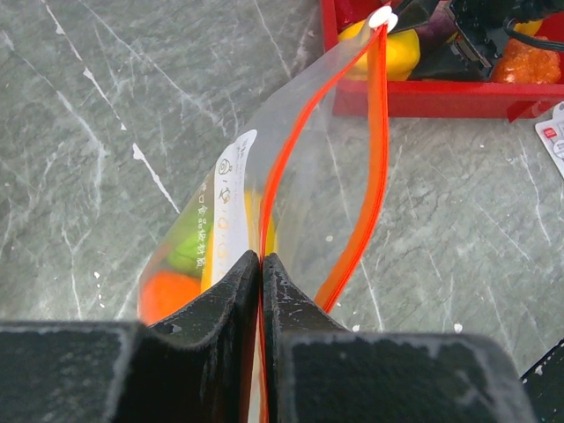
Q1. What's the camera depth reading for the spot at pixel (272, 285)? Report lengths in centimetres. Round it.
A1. 10 cm.

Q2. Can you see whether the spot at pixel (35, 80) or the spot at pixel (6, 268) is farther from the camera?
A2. The spot at pixel (35, 80).

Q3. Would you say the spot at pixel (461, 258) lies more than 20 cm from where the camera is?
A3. Yep.

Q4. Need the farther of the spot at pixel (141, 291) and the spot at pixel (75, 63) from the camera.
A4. The spot at pixel (75, 63).

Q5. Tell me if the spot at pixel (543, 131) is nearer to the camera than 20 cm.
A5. Nope.

